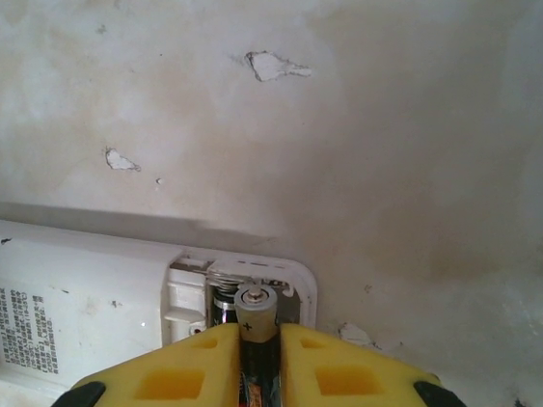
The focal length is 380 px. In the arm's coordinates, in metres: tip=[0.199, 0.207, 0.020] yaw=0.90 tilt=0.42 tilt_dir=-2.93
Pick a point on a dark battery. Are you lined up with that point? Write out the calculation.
Dark battery: at (256, 312)
Going straight down, the gripper lands at: (261, 342)
Error right in the image ~ 0.001 m
Error up in the image ~ 0.011 m
Image right, in the arm's axes = (cos(yaw), sin(yaw)) = (cos(0.90), sin(0.90)) = (0.622, 0.783)
Image up, in the arm's axes = (-sin(yaw), cos(yaw)) = (-0.783, 0.622)
Move = error right * image right + error up * image up = 0.001 * (0.622, 0.783) + 0.011 * (-0.783, 0.622) = (-0.008, 0.008) m
Target = tip + move = (0.199, 0.207) + (-0.008, 0.008) = (0.191, 0.215) m
Distance to move = sqrt((-0.008)**2 + 0.008**2) = 0.011 m
Lined up (within 0.02 m)? 0.011 < 0.02, so yes
